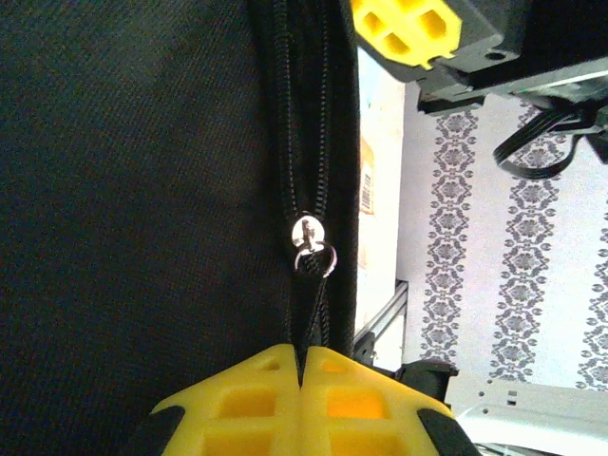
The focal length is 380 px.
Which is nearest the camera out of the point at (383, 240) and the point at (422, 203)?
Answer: Depth-wise, of the point at (383, 240) and the point at (422, 203), the nearer is the point at (383, 240).
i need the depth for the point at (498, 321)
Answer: Along the camera's viewing axis, the point at (498, 321) is 69.5 centimeters out.
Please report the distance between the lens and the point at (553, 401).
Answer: Measured from the camera, the point at (553, 401) is 35.2 centimeters away.
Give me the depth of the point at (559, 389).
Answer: The distance from the camera to the point at (559, 389) is 36.0 centimeters.
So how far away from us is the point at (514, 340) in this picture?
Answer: The point at (514, 340) sits 68.5 centimeters from the camera.
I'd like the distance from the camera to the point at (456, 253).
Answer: The depth of the point at (456, 253) is 71.1 centimeters.
